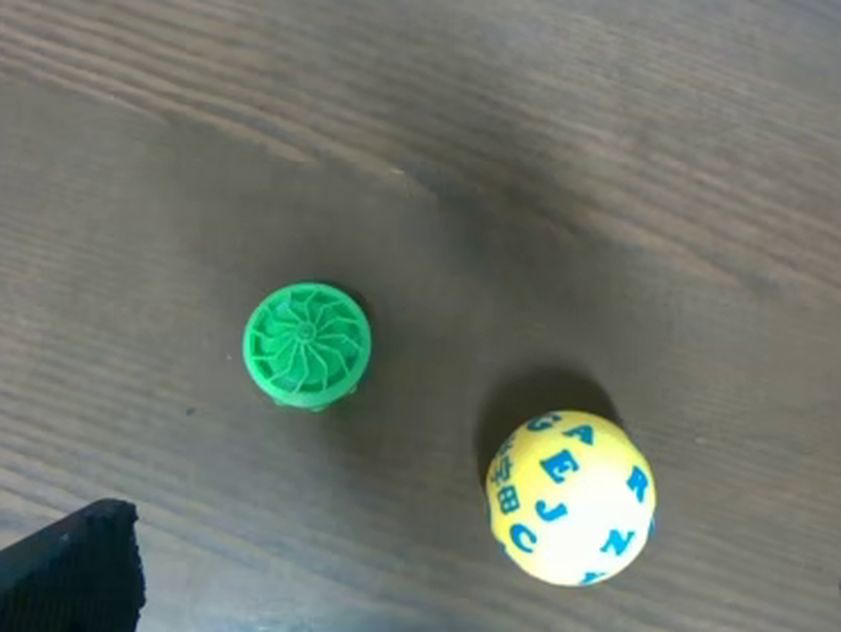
To be horizontally centred in the photo, the ball would need to move left.
Horizontal move in the image needed to bring the green round toy to the ball: right.
Along the image's vertical axis, the green round toy is displaced from the ball in this direction: up.
